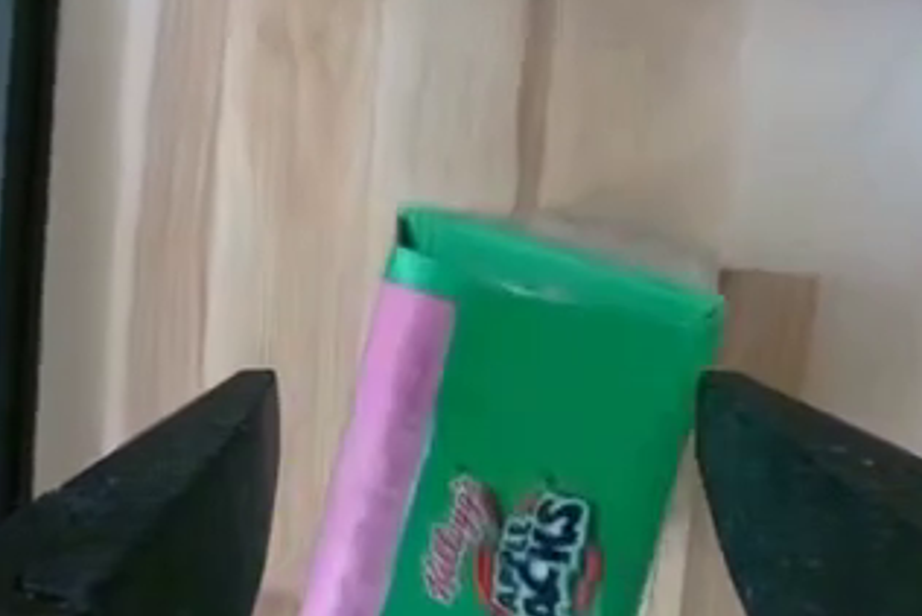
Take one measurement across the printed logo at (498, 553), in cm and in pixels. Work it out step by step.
Real size ≈ 2.0 cm
Edges: (434, 532), (597, 587)
Apparent size = √((597 − 434)² + (587 − 532)²) = 172 px
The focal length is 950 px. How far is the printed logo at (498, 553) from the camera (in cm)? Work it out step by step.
Distance from the camera = focal length × real size ÷ apparent size = 950 × 2.0 ÷ 172 = 11.0 cm
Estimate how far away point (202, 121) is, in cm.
25.8
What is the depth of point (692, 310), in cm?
11.0
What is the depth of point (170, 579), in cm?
7.0
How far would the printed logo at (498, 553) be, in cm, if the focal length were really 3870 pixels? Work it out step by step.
Distance from the camera = focal length × real size ÷ apparent size = 3870 × 2.0 ÷ 172 = 45.0 cm
